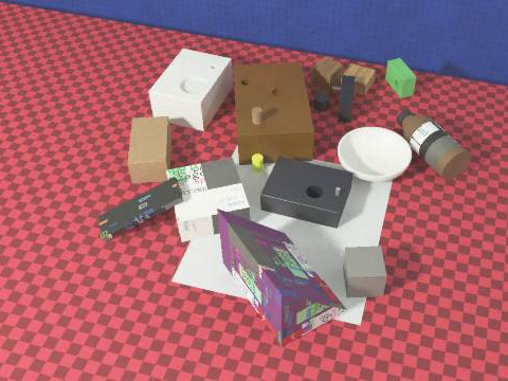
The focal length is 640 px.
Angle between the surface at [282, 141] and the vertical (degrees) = 0
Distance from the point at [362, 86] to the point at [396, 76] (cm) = 6.4
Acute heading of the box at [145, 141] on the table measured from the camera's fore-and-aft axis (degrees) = 1
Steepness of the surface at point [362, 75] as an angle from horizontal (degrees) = 1
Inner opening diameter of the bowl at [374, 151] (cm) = 11.0
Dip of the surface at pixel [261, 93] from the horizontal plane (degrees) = 0
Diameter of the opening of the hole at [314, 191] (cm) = 2.6
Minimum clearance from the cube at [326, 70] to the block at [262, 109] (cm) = 2.4
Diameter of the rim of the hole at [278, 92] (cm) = 2.2
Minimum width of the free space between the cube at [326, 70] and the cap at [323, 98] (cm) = 2.5
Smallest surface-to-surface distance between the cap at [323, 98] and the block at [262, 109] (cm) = 1.8
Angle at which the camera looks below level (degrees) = 46
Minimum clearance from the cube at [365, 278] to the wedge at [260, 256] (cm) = 1.0
